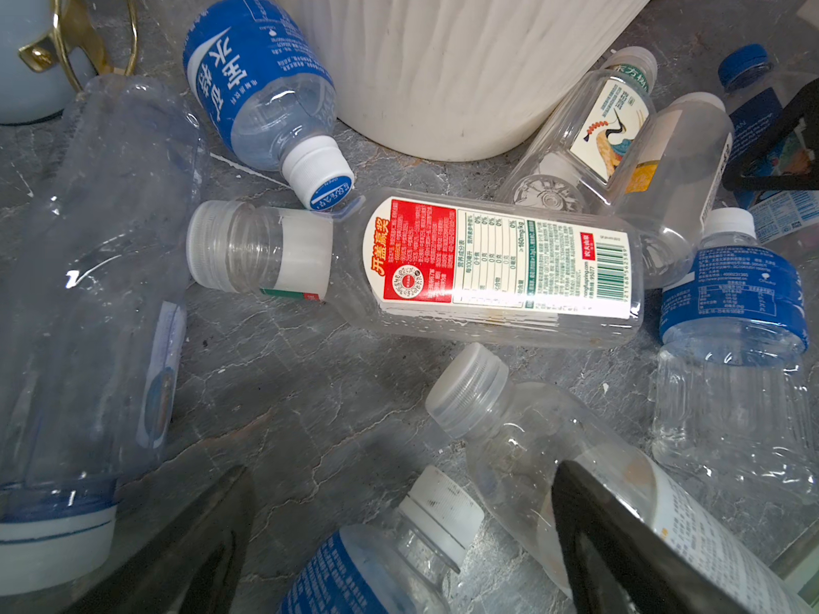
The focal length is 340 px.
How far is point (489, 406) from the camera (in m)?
0.145
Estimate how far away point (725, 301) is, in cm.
19.1
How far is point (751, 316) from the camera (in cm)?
18.3
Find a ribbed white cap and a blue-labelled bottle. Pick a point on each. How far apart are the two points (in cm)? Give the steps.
Ribbed white cap: pixel (438, 506), depth ≈ 13.4 cm
Blue-labelled bottle: pixel (261, 84), depth ≈ 15.4 cm
Difference in the image plane ≈ 18.2 cm
Depth difference = 15.4 − 13.4 = 2.0 cm
Straight-line distance = √(difference in the image plane² + depth difference²) = √(18.2² + 2.0²) = 18.3 cm
